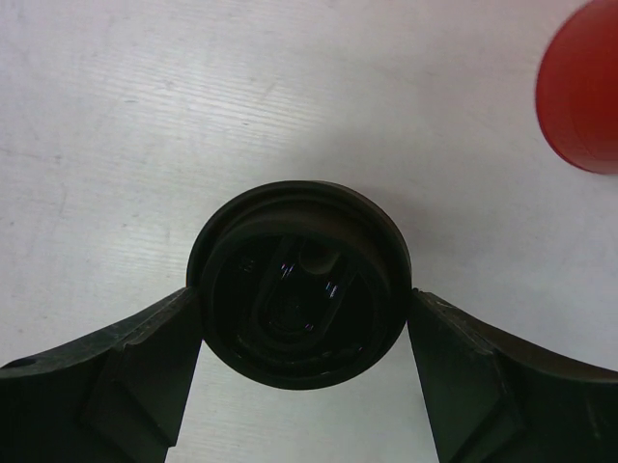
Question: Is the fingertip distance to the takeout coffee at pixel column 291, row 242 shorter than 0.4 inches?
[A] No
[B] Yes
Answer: A

